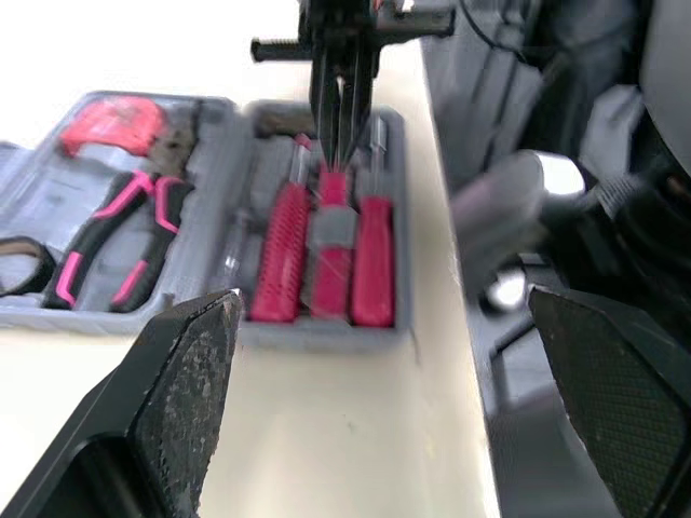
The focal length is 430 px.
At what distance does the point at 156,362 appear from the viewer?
0.06m

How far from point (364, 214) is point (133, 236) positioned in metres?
0.13

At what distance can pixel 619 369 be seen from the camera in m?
0.07

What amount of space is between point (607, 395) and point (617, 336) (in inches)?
0.43

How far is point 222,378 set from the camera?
0.286 feet

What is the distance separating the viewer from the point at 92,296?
0.21 meters

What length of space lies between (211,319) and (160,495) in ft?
0.10

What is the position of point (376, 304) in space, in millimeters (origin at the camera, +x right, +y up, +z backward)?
(15, -23, -215)

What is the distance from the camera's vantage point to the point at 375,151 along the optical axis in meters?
0.30

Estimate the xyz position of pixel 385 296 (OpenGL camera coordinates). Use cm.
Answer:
(2.0, -1.9, -22.0)

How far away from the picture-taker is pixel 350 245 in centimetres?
23.9

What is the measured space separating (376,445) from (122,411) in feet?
0.50

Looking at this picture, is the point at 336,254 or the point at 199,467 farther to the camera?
the point at 336,254

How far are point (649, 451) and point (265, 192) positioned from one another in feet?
0.78

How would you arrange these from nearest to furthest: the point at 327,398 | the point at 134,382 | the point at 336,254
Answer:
1. the point at 134,382
2. the point at 327,398
3. the point at 336,254

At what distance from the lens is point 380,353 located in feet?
0.70

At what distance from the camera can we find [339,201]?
0.852 ft

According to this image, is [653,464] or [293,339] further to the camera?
[293,339]

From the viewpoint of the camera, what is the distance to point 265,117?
1.036 ft

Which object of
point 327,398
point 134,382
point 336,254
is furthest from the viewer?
point 336,254

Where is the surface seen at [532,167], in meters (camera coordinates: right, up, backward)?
(0.171, 0.084, -0.390)

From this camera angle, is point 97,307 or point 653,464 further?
point 97,307

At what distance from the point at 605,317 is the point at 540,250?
34.5cm
